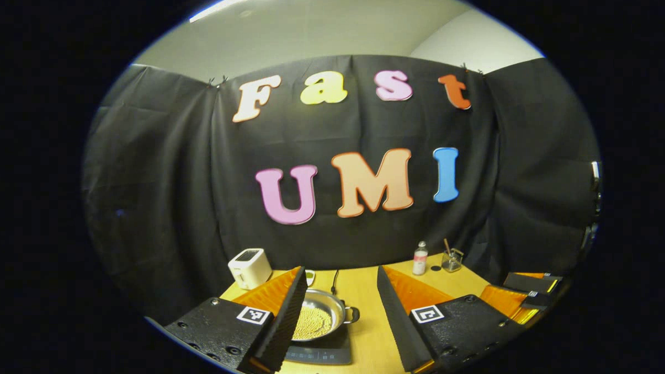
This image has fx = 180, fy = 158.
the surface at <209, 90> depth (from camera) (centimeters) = 78.2
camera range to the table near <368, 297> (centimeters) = 55.6
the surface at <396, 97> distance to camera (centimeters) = 71.9
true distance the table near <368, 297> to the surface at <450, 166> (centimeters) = 77.6
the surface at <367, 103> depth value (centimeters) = 73.5
